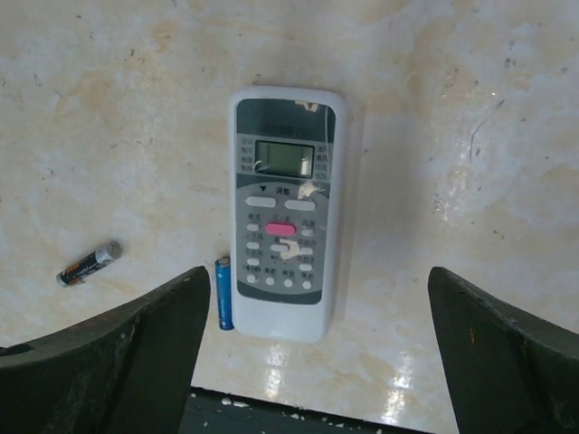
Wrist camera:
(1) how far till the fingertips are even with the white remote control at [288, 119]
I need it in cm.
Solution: 7cm
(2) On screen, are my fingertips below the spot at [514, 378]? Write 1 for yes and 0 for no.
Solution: 0
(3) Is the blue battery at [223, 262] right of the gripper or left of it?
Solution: left
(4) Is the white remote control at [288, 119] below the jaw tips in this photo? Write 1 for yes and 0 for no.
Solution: 0
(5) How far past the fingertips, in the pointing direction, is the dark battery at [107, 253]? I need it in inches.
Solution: 2in
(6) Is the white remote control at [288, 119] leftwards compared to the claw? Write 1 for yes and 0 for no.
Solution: 1
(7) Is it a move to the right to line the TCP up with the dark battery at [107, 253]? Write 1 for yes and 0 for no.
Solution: 0
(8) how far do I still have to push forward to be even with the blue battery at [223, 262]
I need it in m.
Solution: 0.04m
